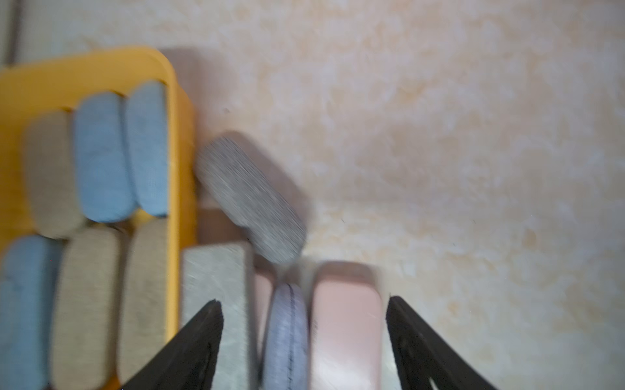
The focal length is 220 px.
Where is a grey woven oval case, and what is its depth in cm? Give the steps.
Location: (285, 366)
Endpoints: (266, 336), (307, 337)
Span in pixels = sqrt((307 - 266)**2 + (337 - 336)**2) = 41 px
Actual span ~ 3.8 cm
Depth = focal length * actual span / span in pixels = 220 * 3.8 / 41 = 20.4 cm
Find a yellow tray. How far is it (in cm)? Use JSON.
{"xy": [46, 85], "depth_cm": 26.7}
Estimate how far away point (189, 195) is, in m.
0.25
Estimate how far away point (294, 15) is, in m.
0.34
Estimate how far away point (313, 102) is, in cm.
30.5
